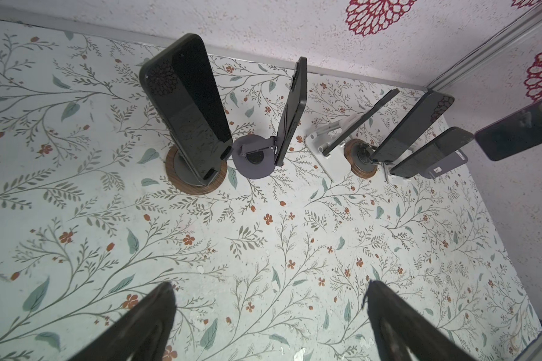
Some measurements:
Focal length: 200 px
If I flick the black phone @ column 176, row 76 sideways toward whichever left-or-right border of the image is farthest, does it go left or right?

Right.

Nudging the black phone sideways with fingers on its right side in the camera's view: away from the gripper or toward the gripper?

Away from the gripper.

